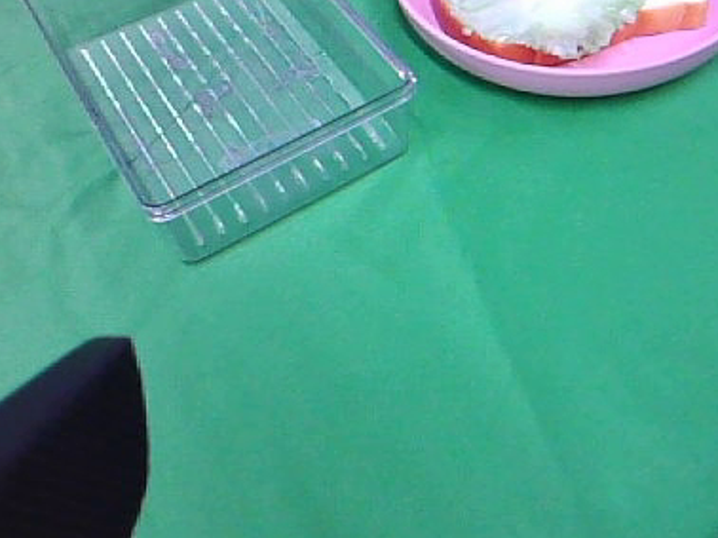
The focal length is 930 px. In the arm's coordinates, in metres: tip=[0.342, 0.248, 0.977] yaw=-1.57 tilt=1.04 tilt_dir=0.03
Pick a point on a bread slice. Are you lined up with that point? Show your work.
Bread slice: pixel (677, 2)
Going straight down, the gripper lands: below the picture
Gap right in the picture ≈ 0.114 m
Gap up in the picture ≈ 0.321 m
Picture right, in the arm's axes = (cos(yaw), sin(yaw)) = (cos(-1.57), sin(-1.57)) = (0.001, -1.000)
Picture up, in the arm's axes = (-sin(yaw), cos(yaw)) = (1.000, 0.001)
Move = gap right * picture right + gap up * picture up = 0.114 * (0.001, -1.000) + 0.321 * (1.000, 0.001) = (0.321, -0.114) m
Goal = tip + move = (0.342, 0.248) + (0.321, -0.114) = (0.663, 0.134) m
Distance to move = sqrt(0.321^2 + (-0.114)^2) = 0.341 m
Lined up (within 0.02 m)? 0.341 >= 0.02, so no
